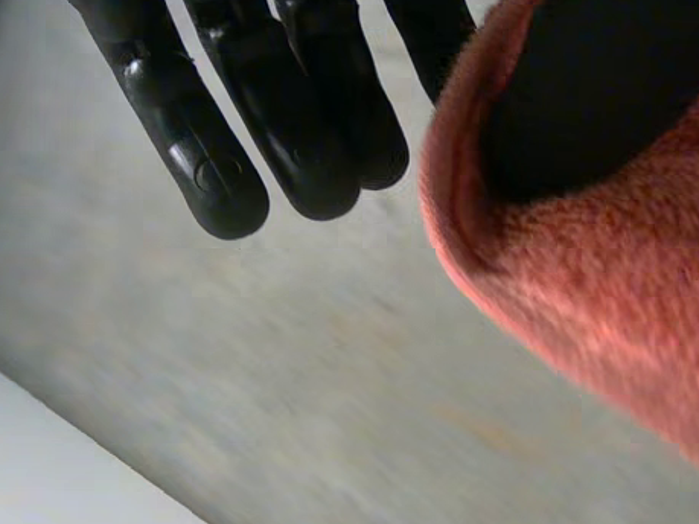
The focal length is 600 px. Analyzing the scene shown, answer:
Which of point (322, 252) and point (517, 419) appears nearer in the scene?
point (517, 419)

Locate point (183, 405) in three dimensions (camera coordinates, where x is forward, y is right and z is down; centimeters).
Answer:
(73.7, -19.7, 17.1)

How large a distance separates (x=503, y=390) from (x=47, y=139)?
2.588ft

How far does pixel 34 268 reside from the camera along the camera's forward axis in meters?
0.91

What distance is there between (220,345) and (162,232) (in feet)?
0.59

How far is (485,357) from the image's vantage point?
21.38 inches

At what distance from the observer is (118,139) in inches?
33.51

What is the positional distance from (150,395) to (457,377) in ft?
1.36

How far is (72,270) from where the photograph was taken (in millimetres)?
876

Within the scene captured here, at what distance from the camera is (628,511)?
46.5 cm

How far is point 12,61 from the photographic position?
1008mm

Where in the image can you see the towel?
(692,314)

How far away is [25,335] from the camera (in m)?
0.91

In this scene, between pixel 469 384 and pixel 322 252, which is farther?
pixel 322 252

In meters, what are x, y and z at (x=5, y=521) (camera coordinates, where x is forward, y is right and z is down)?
(0.629, -0.341, 0.258)

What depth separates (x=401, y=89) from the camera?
62.0 cm

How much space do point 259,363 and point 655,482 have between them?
41.1cm

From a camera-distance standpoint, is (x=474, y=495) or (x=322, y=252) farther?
(x=322, y=252)
